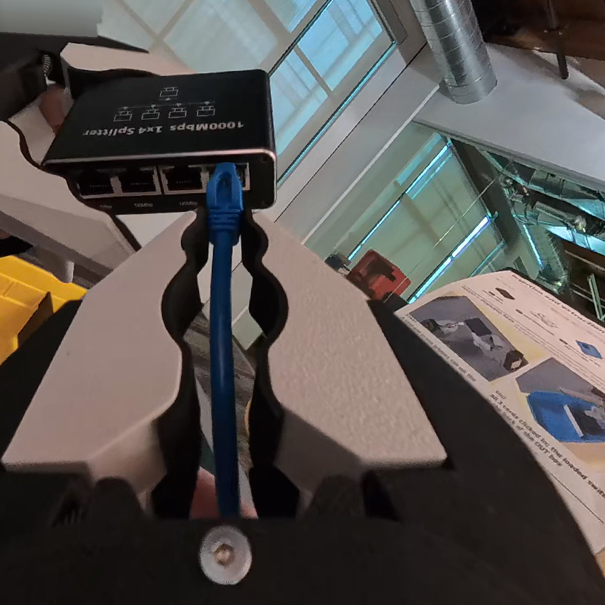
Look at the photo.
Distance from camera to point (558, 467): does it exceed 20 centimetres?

yep

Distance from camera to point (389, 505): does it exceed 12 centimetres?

nope

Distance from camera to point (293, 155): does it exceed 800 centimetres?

nope

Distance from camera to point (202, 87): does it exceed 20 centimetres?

nope

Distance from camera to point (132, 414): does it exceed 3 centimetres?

yep

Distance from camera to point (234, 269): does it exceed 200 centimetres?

yep

